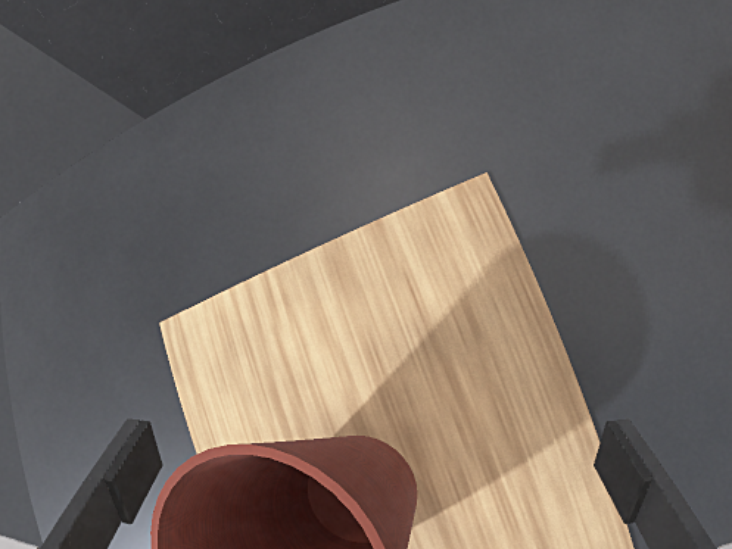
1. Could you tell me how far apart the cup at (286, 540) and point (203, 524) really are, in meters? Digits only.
0.053
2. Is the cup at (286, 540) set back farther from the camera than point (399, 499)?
yep
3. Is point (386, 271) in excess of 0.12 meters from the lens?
yep
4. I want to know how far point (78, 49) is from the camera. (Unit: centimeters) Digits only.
48.1
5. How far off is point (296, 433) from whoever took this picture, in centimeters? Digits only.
23.8
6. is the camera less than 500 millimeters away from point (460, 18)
yep
